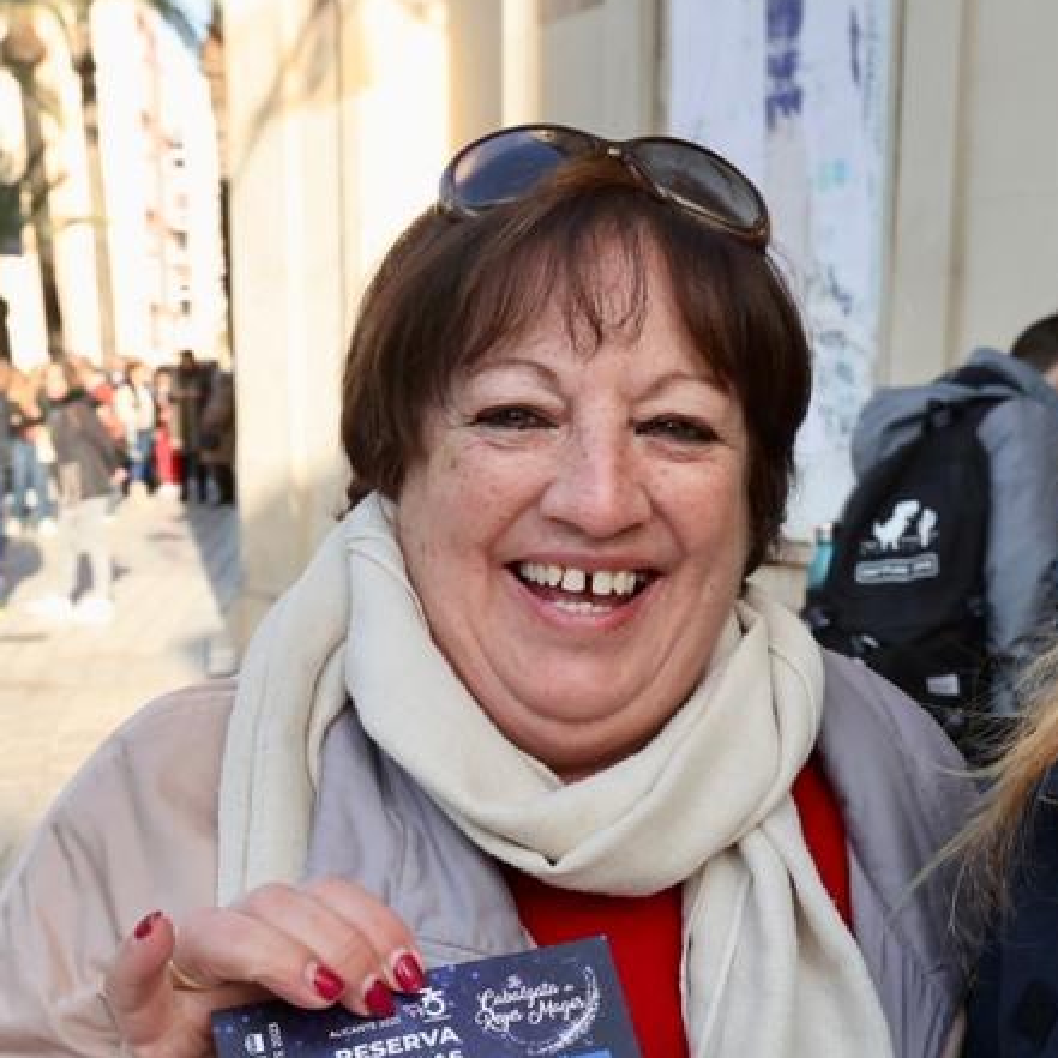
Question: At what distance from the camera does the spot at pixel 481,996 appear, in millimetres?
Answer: The camera is 919 millimetres from the spot at pixel 481,996.

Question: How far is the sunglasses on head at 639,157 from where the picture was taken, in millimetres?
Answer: 1061 millimetres or so.

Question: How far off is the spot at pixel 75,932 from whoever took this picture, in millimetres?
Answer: The depth is 1002 millimetres.

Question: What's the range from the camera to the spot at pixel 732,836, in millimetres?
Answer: Looks like 1053 millimetres.

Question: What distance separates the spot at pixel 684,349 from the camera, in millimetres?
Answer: Looks like 1049 millimetres.

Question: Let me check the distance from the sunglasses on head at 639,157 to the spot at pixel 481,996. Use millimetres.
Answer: I get 404 millimetres.

